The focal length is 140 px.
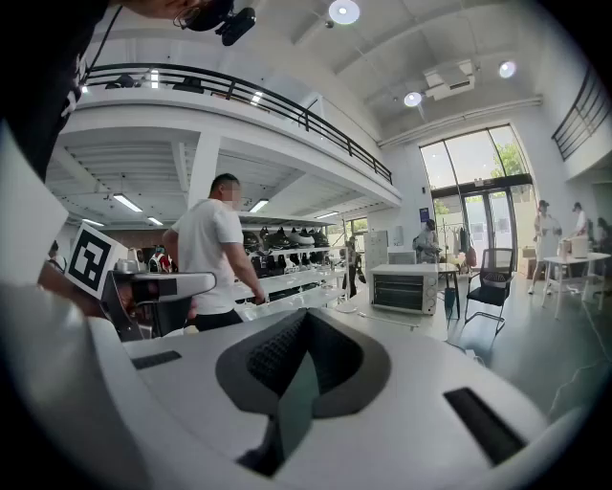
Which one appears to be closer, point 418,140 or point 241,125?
point 241,125

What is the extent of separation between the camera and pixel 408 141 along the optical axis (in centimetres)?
400.5

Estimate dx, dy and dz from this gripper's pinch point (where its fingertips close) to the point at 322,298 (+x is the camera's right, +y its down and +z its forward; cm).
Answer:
(24.6, 90.4, 216.9)

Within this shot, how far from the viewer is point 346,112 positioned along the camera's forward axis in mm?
3428

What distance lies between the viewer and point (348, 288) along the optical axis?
2.482m

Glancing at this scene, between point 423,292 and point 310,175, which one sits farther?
point 310,175

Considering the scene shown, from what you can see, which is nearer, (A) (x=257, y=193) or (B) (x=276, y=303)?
(B) (x=276, y=303)

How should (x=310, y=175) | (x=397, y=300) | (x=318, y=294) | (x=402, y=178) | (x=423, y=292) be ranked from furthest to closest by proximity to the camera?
(x=402, y=178)
(x=310, y=175)
(x=318, y=294)
(x=397, y=300)
(x=423, y=292)

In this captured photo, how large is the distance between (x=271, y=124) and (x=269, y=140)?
0.658 feet

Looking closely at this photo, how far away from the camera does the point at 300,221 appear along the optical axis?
209.1 centimetres

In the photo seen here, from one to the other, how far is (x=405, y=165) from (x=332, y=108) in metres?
3.146

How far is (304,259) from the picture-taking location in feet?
8.701

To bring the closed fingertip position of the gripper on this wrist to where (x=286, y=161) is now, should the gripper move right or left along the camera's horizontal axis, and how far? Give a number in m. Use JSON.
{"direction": "left", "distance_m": 0.301}

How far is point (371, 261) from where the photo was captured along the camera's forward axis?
484.8 cm

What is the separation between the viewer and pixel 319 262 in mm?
2822

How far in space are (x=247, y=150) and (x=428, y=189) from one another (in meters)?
5.154

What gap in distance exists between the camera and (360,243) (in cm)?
613.3

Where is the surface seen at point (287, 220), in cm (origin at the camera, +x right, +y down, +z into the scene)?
(-29.1, -27.1, 199.6)

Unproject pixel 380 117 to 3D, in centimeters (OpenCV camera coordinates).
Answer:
(262.3, -448.1, 401.0)

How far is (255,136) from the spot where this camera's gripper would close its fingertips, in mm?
1986

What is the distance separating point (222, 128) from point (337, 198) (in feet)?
11.799

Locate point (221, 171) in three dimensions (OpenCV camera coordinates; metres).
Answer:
(-1.626, -1.278, 2.329)

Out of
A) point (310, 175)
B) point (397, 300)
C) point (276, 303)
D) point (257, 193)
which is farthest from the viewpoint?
point (257, 193)

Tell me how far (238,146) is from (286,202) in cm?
287.1

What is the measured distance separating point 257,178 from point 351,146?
230.5 centimetres

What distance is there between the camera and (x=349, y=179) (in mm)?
2566

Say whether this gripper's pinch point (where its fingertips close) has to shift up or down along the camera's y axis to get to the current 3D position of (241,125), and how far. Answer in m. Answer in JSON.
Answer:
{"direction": "up", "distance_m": 1.397}
